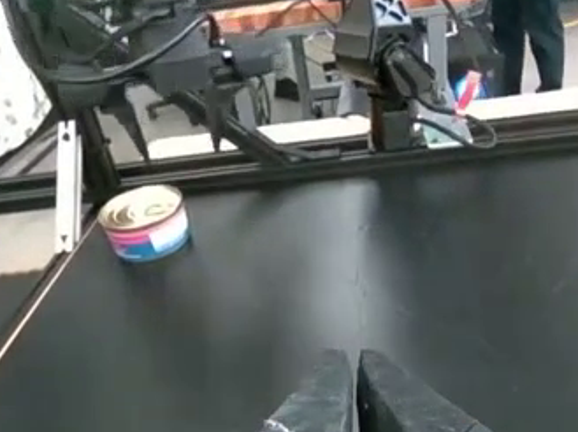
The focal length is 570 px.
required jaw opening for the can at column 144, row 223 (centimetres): 7.9
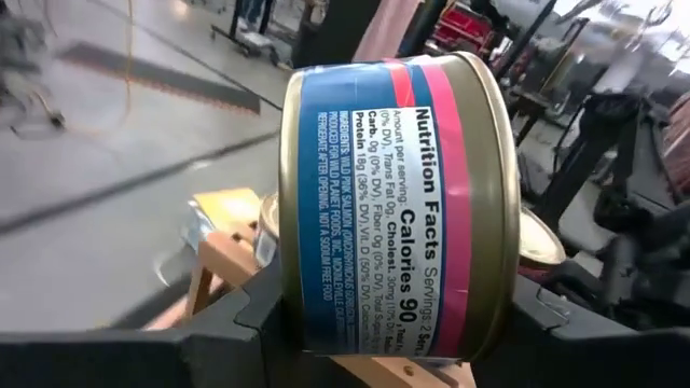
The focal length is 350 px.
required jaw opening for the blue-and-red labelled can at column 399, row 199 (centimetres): 4.1
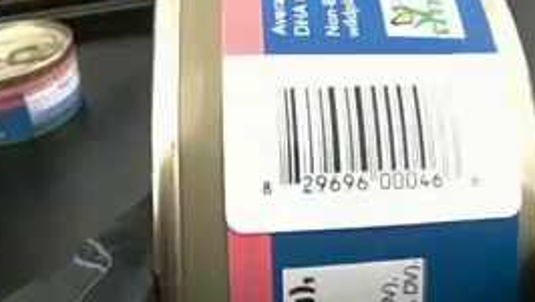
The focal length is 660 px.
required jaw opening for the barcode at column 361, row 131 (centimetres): 1.1
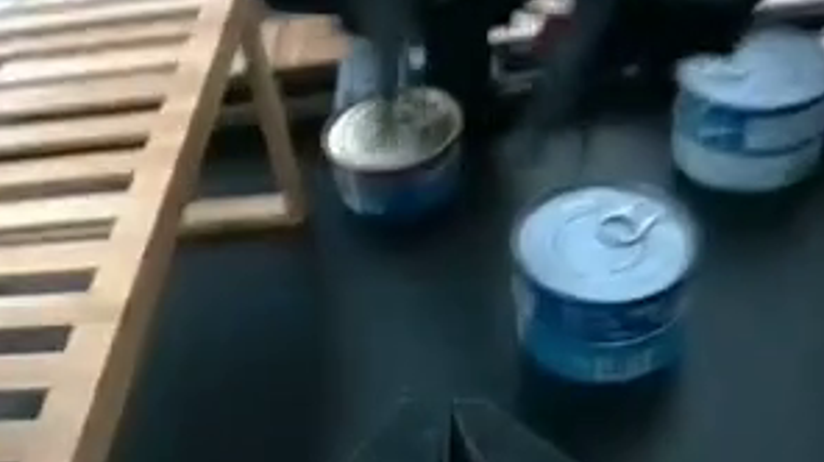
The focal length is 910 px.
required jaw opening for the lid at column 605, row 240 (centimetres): 8.5
